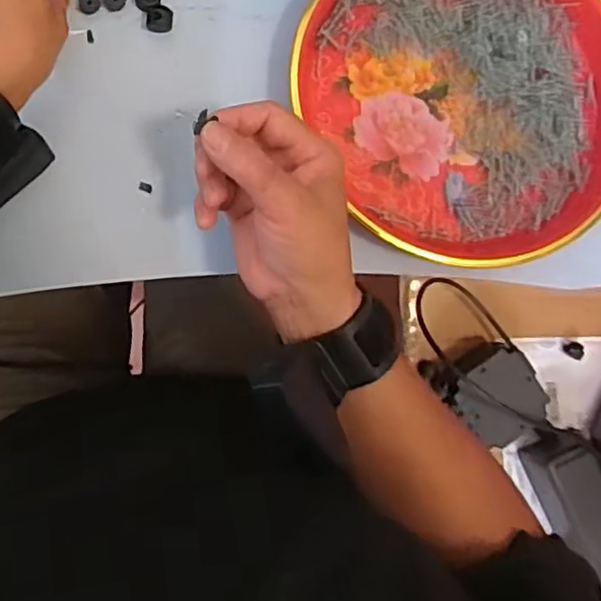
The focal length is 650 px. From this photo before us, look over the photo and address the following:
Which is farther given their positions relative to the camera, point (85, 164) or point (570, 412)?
point (570, 412)

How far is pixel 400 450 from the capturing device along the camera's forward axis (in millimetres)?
376

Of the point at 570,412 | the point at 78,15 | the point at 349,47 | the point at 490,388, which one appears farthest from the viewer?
the point at 570,412

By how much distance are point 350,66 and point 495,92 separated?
0.315 feet

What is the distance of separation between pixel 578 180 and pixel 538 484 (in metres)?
0.393

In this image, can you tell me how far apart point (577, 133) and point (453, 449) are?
0.734ft

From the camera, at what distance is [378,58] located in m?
0.426

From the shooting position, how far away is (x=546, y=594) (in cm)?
37.0

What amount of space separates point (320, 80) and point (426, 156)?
85 millimetres

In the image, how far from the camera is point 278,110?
1.111ft

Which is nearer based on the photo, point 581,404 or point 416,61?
point 416,61

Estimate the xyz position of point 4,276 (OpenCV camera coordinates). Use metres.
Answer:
(-0.179, -0.014, 0.375)

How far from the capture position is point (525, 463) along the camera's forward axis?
0.746 metres

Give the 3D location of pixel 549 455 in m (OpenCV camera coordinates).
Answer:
(0.239, 0.145, 0.727)

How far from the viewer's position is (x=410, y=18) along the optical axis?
0.423 meters

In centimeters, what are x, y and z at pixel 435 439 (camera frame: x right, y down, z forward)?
(6.8, 7.0, 37.8)

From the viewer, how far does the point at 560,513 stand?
0.733 metres

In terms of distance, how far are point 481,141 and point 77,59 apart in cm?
27.1

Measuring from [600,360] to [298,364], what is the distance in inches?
21.33

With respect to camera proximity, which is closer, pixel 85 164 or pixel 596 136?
pixel 85 164

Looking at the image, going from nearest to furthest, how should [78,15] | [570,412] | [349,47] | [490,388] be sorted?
[78,15] < [349,47] < [490,388] < [570,412]

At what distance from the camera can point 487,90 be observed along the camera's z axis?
437 millimetres

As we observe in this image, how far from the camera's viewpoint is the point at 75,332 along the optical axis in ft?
1.951
